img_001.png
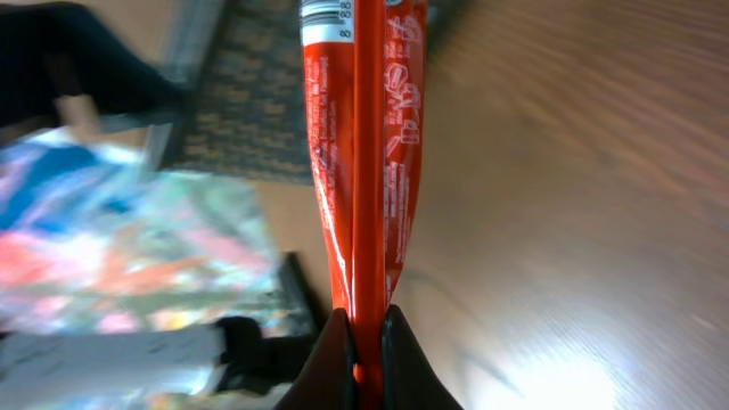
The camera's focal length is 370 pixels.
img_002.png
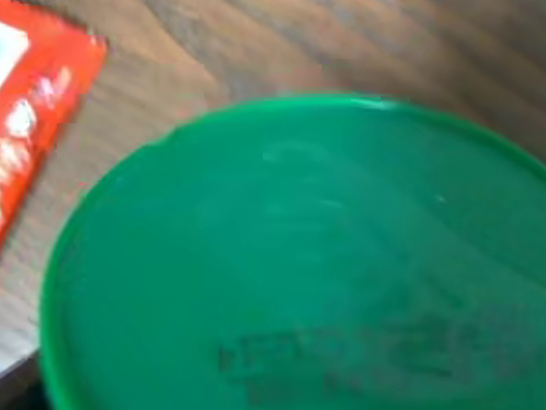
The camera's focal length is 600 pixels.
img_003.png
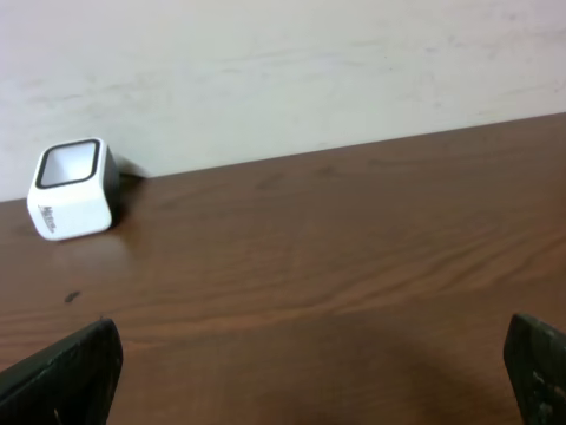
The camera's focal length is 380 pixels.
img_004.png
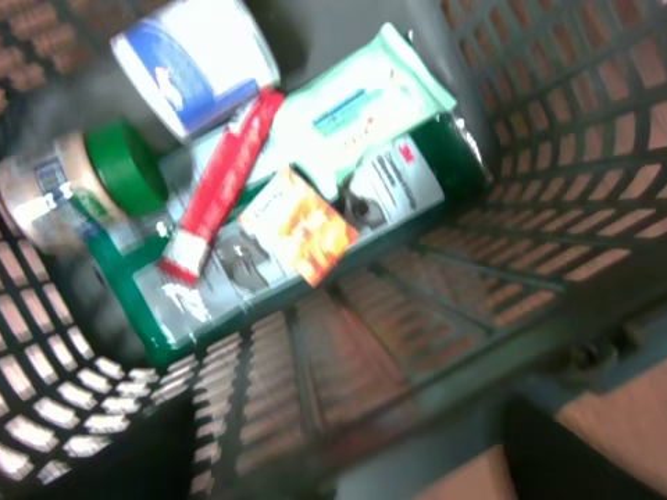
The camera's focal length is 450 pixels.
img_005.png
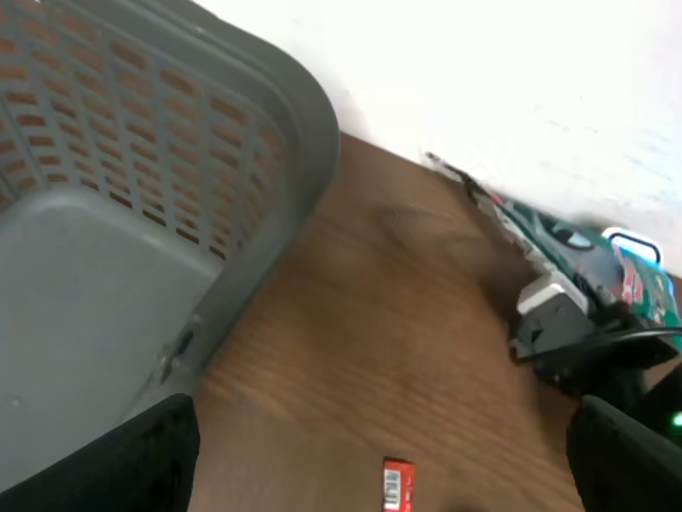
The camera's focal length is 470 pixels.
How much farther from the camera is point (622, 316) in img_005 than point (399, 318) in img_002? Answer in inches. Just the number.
11.0

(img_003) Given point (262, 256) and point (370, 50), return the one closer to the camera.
point (262, 256)

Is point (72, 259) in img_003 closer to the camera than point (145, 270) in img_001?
Yep.

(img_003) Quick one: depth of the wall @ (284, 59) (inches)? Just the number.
21.0

